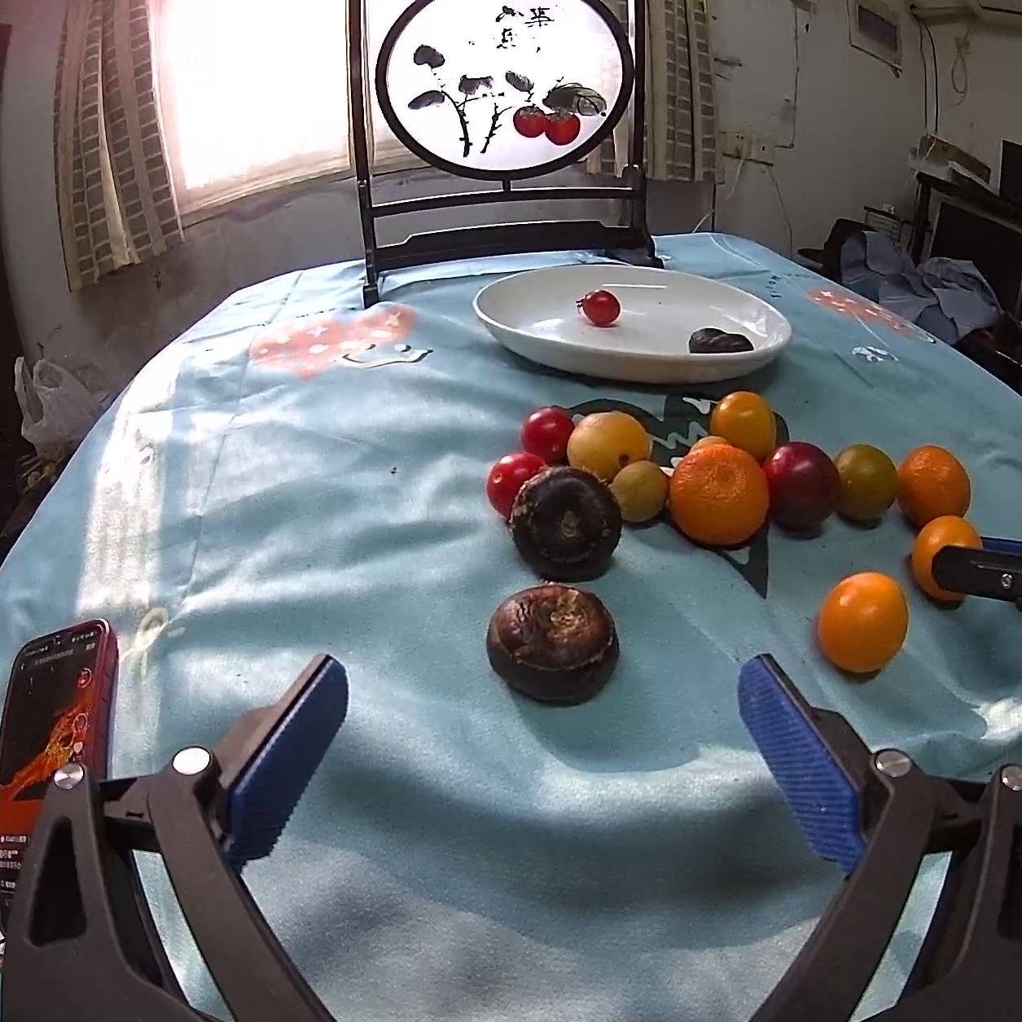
The dark fruit seen at (551, 638) measures 42 mm across.
Between the white oval plate seen at (533, 318) and the cherry tomato seen at (515, 468), the more distant from the lens is the white oval plate.
